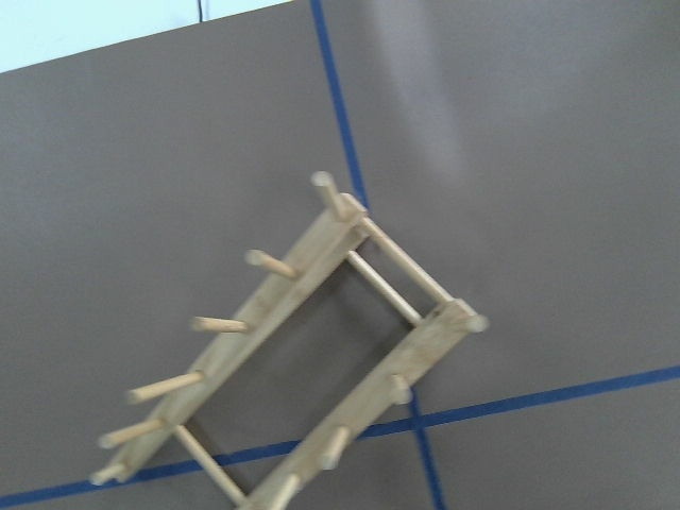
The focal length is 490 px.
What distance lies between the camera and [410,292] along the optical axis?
42.7cm

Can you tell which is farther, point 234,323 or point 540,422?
point 540,422

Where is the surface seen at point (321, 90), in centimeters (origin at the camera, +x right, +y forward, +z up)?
(-1.8, 46.3, 15.7)

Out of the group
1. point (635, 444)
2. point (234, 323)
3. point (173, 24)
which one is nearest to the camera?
point (234, 323)

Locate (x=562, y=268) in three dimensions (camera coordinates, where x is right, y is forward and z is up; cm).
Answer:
(18.7, 41.7, -0.9)

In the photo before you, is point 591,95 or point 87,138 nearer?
point 591,95

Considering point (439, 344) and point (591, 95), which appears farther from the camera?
point (591, 95)

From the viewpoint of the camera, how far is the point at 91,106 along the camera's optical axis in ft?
1.59

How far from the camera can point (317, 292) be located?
435mm

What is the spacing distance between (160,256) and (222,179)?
92 millimetres

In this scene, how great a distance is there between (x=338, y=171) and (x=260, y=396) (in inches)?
8.34

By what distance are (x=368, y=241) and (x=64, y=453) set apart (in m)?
0.33

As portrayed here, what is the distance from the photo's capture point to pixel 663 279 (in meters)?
0.41

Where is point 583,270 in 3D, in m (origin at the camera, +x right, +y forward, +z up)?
(0.204, 0.415, -0.010)

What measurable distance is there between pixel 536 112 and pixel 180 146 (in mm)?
329

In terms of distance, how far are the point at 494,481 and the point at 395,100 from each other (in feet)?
1.11

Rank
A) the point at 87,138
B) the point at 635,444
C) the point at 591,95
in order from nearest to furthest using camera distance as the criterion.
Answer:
the point at 635,444
the point at 591,95
the point at 87,138

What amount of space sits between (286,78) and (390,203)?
0.516ft

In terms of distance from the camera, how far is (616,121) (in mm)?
431

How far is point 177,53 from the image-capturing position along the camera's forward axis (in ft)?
1.58

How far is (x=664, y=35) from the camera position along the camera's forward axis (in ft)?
1.43

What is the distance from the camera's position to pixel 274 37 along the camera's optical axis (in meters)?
0.47

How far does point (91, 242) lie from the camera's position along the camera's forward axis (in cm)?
46.6
